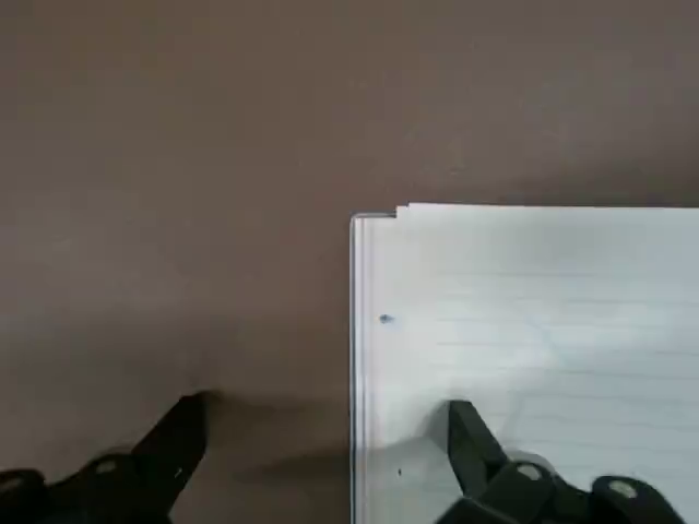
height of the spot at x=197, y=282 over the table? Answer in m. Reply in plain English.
The spot at x=197, y=282 is 0.000 m above the table.
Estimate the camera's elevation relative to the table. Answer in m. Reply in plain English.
The lens's height over the table is 0.147 m.
